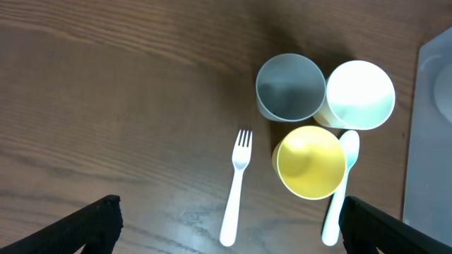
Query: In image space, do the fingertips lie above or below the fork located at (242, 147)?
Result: Below
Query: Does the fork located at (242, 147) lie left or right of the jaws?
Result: Right
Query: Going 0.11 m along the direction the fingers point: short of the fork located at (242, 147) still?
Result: Yes
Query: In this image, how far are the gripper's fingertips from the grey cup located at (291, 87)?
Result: Roughly 25.8 cm
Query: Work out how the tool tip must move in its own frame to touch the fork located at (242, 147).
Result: Right 2.1 cm, down 9.7 cm, forward 20.8 cm
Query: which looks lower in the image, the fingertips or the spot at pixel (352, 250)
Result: The spot at pixel (352, 250)
